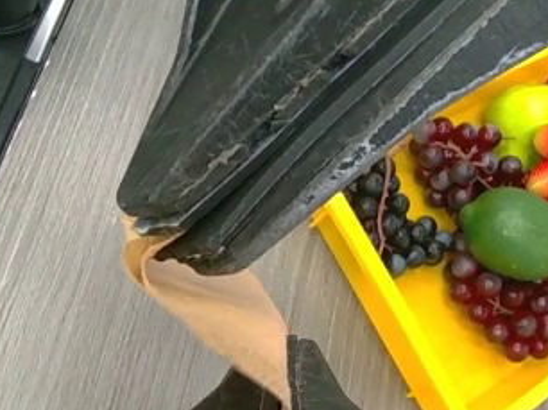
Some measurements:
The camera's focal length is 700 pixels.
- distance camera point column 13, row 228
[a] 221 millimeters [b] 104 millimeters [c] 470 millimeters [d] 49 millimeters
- [c]
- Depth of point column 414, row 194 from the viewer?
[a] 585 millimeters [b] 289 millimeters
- [a]
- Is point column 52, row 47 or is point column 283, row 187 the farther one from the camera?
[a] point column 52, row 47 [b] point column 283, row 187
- [a]
